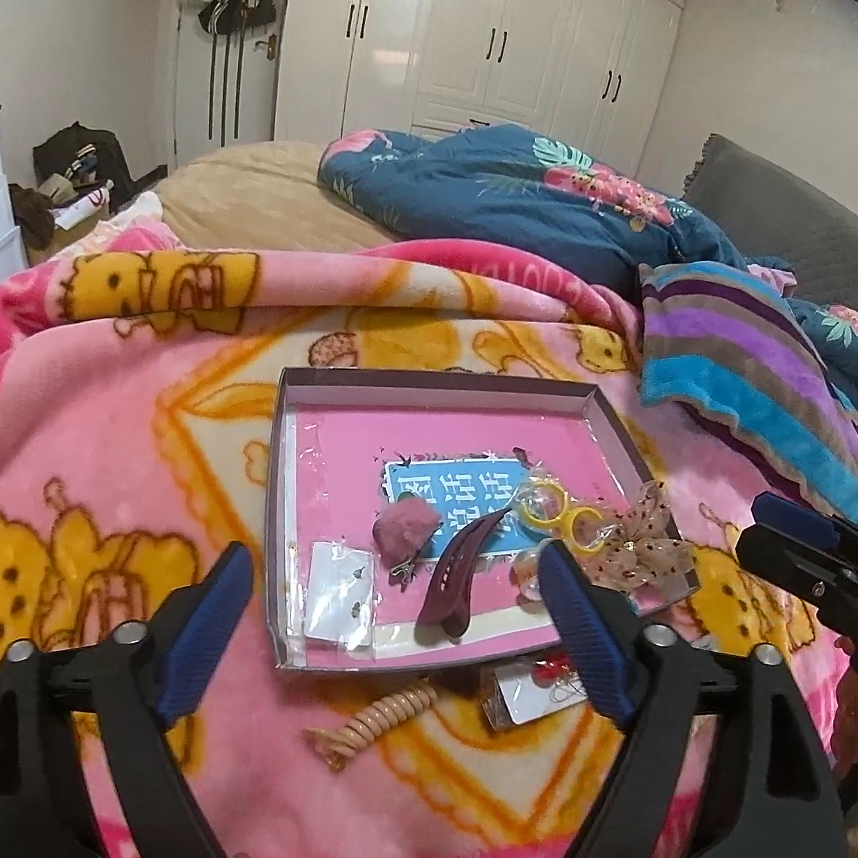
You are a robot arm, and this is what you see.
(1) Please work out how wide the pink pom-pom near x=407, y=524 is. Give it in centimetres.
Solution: 4.4
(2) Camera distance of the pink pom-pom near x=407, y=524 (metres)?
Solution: 0.259
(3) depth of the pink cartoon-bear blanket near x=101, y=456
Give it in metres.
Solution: 0.277
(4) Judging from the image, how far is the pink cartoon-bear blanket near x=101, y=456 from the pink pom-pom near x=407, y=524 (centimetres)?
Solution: 24.2
